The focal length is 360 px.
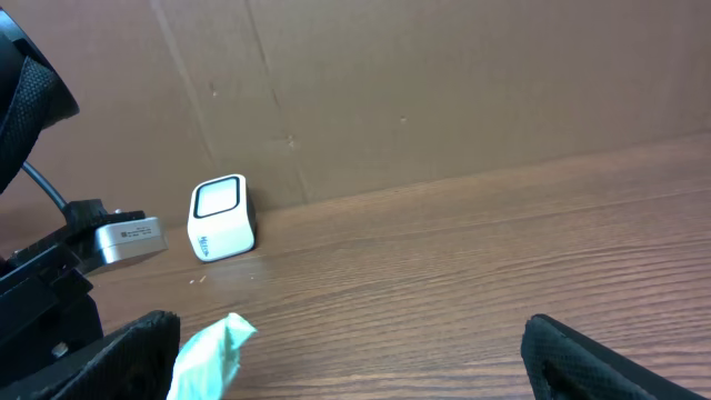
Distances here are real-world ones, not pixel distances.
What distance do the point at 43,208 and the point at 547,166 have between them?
95.4cm

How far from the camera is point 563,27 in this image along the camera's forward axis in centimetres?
50.4

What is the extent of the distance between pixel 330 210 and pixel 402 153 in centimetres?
15.4

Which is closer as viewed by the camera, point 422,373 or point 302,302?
point 422,373

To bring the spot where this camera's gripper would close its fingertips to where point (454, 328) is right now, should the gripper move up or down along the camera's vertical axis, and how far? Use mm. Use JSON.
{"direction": "down", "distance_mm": 83}

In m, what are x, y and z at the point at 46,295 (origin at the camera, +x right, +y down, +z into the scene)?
(-0.141, 0.044, 0.165)

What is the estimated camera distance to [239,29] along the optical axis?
54.1cm

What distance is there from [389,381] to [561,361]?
242 mm

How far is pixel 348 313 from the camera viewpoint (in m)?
0.373

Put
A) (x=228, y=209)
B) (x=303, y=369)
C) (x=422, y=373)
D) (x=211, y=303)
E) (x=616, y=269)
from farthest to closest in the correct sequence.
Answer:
(x=228, y=209) → (x=211, y=303) → (x=616, y=269) → (x=303, y=369) → (x=422, y=373)

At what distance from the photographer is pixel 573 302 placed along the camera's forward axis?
320 mm

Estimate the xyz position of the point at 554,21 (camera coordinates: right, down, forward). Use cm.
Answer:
(28.5, -24.9, 50.2)

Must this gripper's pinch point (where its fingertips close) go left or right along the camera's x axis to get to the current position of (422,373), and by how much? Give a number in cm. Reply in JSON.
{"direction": "right", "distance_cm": 5.7}

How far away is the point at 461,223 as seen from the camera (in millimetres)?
479

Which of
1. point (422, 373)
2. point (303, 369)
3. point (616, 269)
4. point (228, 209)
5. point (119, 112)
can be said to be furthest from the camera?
point (119, 112)

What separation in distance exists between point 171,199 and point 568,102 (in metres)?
0.704

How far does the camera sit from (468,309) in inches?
13.43

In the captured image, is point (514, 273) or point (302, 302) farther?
point (302, 302)

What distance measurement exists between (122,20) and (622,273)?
731 millimetres

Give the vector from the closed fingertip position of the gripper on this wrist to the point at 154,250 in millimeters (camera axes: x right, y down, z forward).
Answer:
(-129, -1, 139)

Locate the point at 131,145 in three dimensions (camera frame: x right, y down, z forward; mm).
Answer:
(-396, -96, 642)

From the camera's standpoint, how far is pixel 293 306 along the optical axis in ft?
1.326

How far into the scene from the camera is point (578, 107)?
549 millimetres

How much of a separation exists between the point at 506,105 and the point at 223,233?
1.539 ft

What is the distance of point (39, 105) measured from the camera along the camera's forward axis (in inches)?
6.69

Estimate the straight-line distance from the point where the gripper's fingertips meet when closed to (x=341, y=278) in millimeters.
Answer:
342

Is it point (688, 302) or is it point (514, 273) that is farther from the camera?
point (514, 273)
